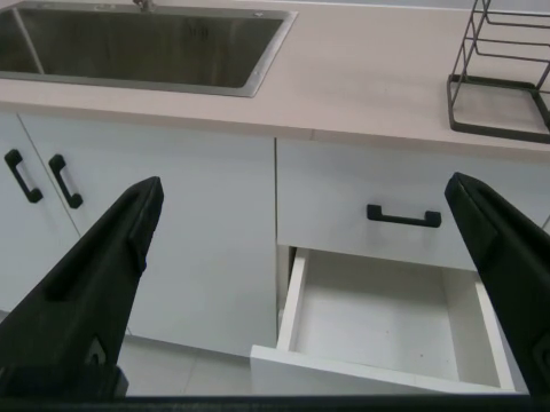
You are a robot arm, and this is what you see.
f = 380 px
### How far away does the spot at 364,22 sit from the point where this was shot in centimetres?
78.3 cm

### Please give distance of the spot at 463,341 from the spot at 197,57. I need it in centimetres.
79.4 cm

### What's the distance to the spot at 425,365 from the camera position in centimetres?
63.8 cm

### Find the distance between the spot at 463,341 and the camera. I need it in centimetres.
62.3 cm

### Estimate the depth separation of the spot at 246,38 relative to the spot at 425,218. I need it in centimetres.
29.2 cm

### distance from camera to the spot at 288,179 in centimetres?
52.2 cm

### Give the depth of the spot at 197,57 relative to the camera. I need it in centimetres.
86.9 cm

